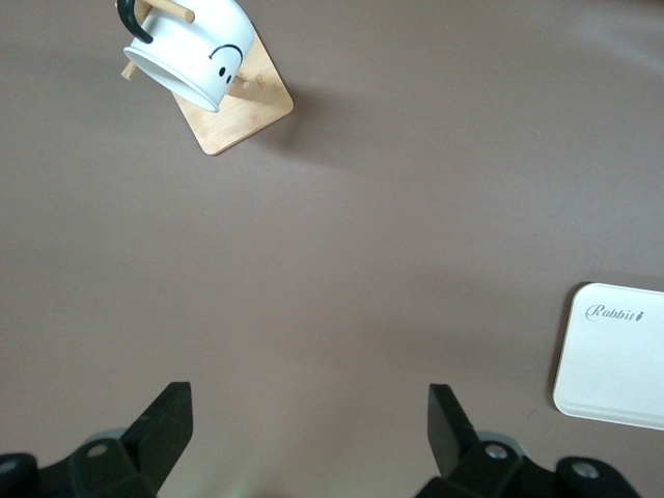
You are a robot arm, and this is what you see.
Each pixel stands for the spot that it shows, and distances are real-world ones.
(1) Measure how far the spot at <156, 375> and the spot at <133, 473> are from each other. Reply in plain English.
Solution: Measured point to point, the spot at <156, 375> and the spot at <133, 473> are 66.1 cm apart.
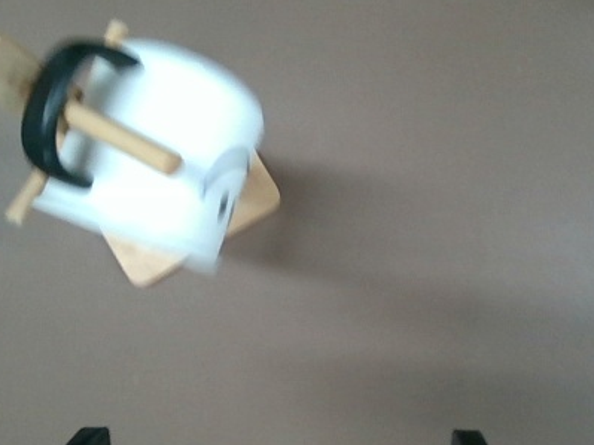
(2) Measure how far the spot at <81, 106> and the spot at <100, 351> are from each other. Reply in plain English.
Solution: Measured point to point, the spot at <81, 106> and the spot at <100, 351> are 36.5 cm apart.
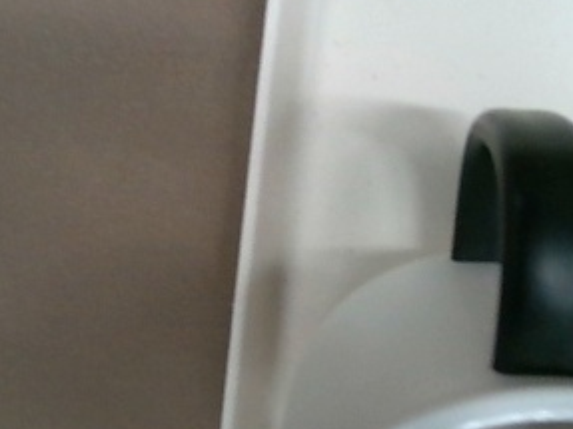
(3) Measure how far the spot at <504, 208> and the spot at <522, 168> are from each other. Reply in plain English.
Solution: Measured point to point, the spot at <504, 208> and the spot at <522, 168> are 0.6 cm apart.
